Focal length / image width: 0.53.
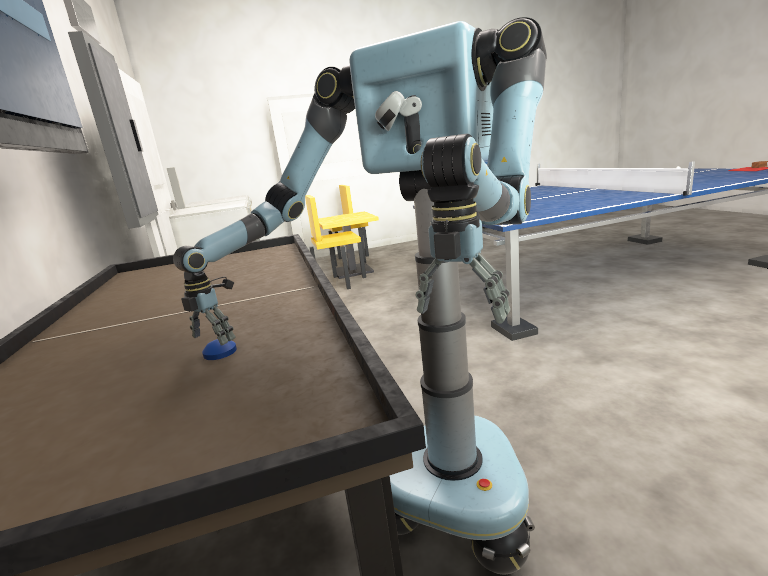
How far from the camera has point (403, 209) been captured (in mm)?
5856

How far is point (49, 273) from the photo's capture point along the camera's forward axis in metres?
2.147

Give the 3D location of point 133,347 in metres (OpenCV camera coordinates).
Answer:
(-0.774, 0.184, 1.293)

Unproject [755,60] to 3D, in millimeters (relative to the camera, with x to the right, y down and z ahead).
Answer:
(4326, -2649, 4873)

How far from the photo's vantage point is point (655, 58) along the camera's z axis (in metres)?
6.019

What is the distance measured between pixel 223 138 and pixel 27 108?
159.78 inches

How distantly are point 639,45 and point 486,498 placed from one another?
7404mm

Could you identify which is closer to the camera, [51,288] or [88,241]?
[51,288]

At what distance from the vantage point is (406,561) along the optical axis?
1355mm

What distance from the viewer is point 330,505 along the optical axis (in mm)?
1610

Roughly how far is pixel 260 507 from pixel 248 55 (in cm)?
560.5

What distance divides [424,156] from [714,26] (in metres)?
6.900

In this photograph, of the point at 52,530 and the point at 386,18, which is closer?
the point at 52,530

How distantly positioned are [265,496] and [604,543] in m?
1.228

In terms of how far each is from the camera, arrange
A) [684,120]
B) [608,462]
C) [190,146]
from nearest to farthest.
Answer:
[608,462], [190,146], [684,120]

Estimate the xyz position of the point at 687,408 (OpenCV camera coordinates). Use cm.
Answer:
(137.9, 54.7, 190.1)

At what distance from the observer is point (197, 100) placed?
5037mm

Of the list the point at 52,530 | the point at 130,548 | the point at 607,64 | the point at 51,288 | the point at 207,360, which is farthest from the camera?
the point at 607,64

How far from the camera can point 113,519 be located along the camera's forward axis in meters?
0.583

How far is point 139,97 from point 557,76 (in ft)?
18.642

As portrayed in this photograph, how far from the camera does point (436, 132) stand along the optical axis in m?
0.994

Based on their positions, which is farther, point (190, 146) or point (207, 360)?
point (190, 146)

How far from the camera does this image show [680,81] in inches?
226.14
